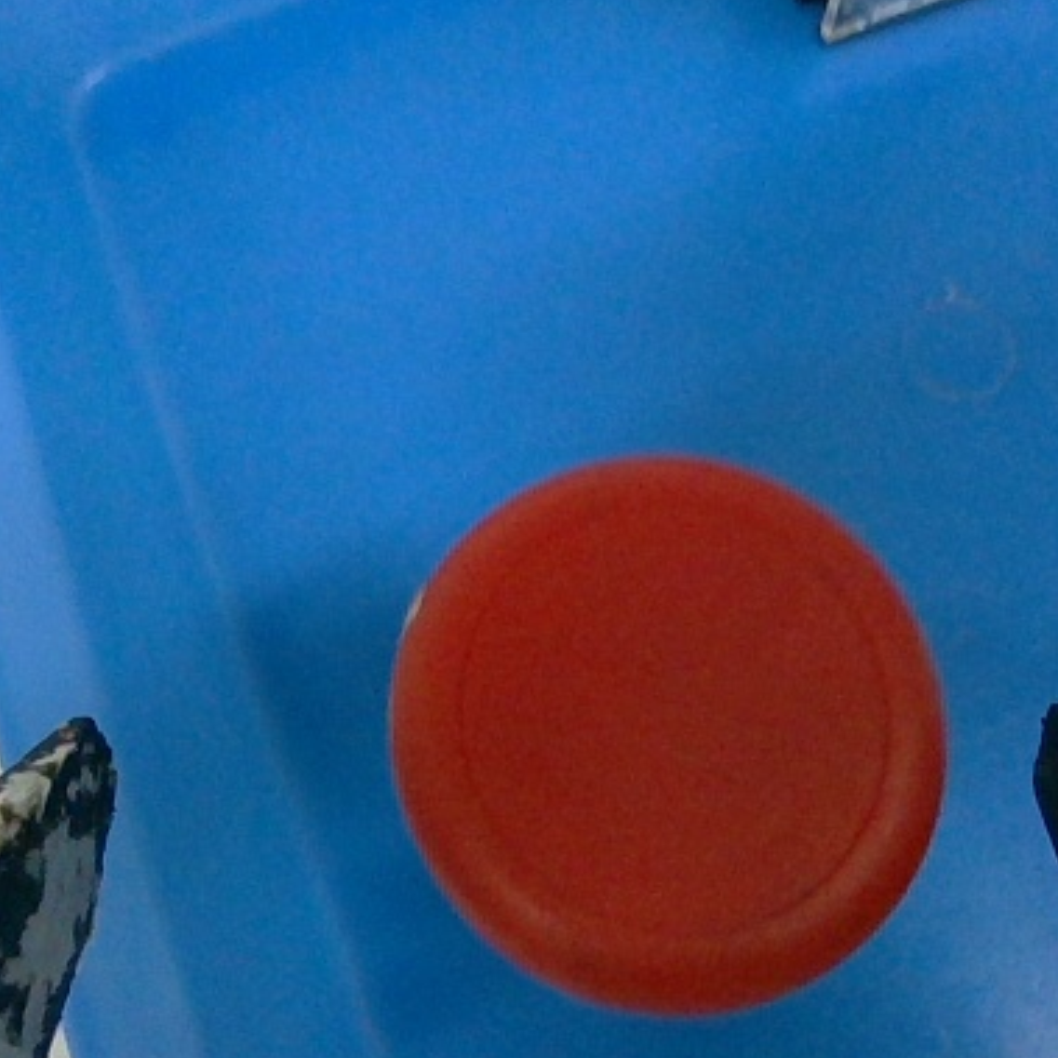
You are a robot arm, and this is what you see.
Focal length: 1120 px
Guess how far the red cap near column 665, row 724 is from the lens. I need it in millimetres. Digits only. 78
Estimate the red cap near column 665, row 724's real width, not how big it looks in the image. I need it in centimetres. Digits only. 3.9
